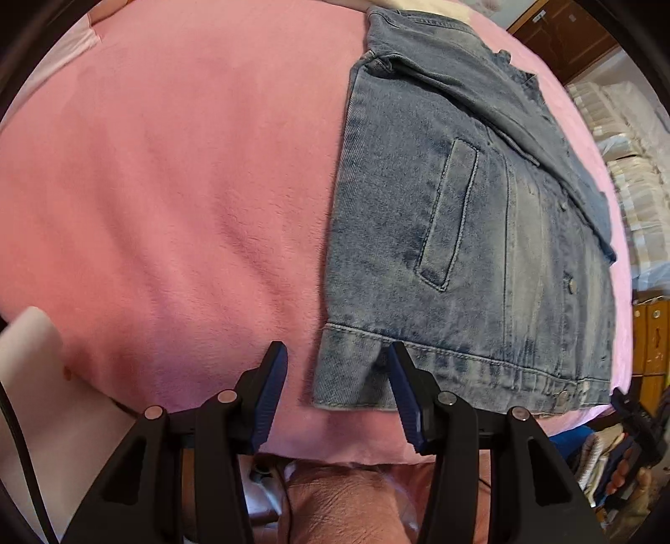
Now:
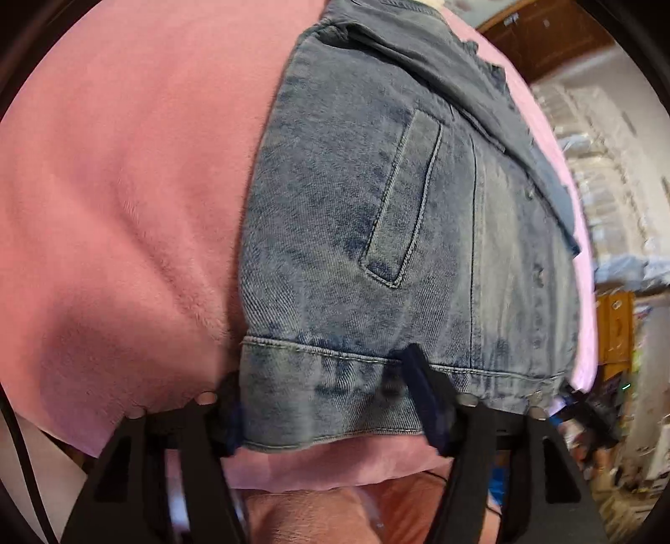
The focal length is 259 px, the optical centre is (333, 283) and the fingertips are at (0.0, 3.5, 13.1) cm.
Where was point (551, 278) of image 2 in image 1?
[582, 286]
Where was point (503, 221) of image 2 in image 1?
[534, 235]
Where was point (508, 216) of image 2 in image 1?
[539, 230]
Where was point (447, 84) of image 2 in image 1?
[482, 107]
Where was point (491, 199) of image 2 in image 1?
[522, 215]
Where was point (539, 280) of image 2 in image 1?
[569, 288]
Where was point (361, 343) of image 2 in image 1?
[416, 334]
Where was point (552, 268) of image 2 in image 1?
[583, 276]
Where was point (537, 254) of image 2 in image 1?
[567, 263]
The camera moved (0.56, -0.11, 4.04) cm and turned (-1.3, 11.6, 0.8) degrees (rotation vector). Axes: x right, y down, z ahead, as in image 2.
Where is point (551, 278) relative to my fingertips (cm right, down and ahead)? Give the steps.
In image 1: (582, 286)
Lens distortion: too large to triangulate
Depth ≈ 20.7 cm
Right of the camera ≈ 23.8 cm
Down from the camera ≈ -0.5 cm
Offset = (right, down, depth) - fingertips = (23.8, -0.5, 20.7) - (0.0, 3.5, 13.1) = (23.8, -4.0, 7.6) cm
Between the fingers? no
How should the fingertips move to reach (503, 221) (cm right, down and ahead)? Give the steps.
In image 1: (534, 235)
Lens distortion: too large to triangulate
Depth ≈ 17.1 cm
Right of the camera ≈ 13.7 cm
Down from the camera ≈ -5.0 cm
Offset = (right, down, depth) - fingertips = (13.7, -5.0, 17.1) - (0.0, 3.5, 13.1) = (13.7, -8.5, 4.0) cm
Between the fingers? no
